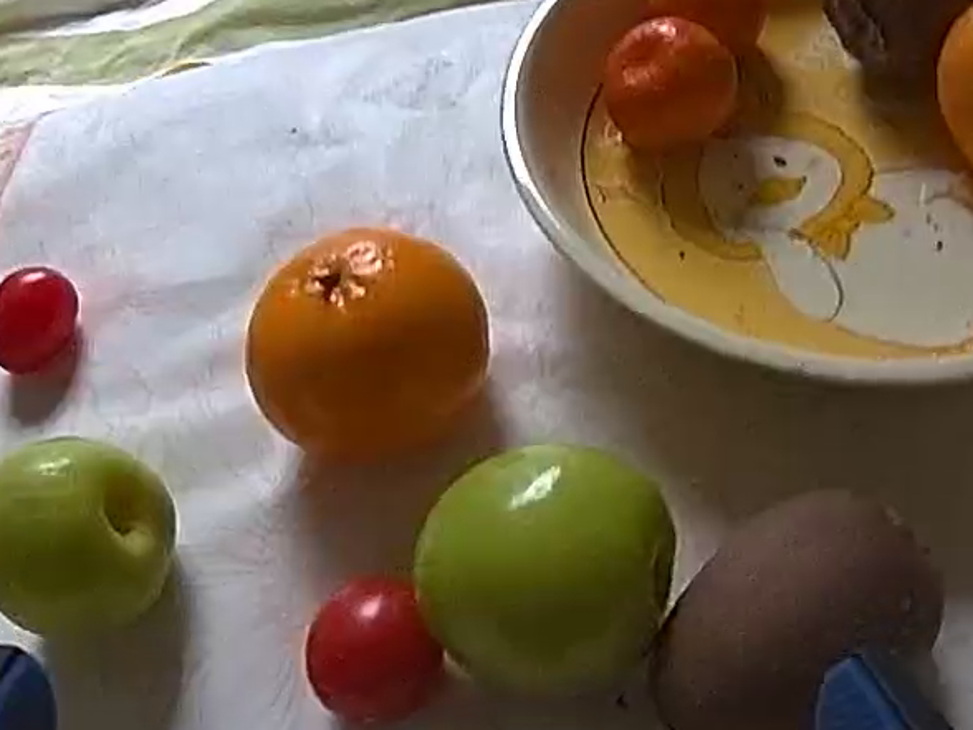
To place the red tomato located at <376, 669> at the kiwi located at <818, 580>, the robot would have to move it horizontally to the right in the image.
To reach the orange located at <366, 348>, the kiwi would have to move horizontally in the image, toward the left.
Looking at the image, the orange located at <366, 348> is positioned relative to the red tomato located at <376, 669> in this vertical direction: up.
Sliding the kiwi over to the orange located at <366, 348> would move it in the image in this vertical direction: up.
